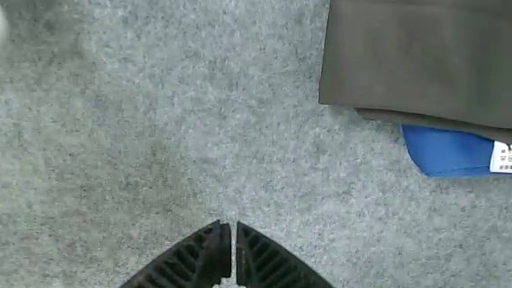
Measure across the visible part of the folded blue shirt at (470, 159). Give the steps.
True size ≈ 1.8 cm
Opposite edges: (469, 176), (474, 134)
Size in pixels = sqrt((474 - 469)^2 + (176 - 134)^2) = 42 px
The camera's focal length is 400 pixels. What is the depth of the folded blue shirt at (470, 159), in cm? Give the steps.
Depth = focal length * true size / size in pixels = 400 * 1.8 / 42 = 17.1 cm
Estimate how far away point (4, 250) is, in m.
0.237
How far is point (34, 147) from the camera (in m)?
0.215
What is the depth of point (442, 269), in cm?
23.5
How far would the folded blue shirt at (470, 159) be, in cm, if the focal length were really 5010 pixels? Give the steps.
Depth = focal length * true size / size in pixels = 5010 * 1.8 / 42 = 214.7 cm
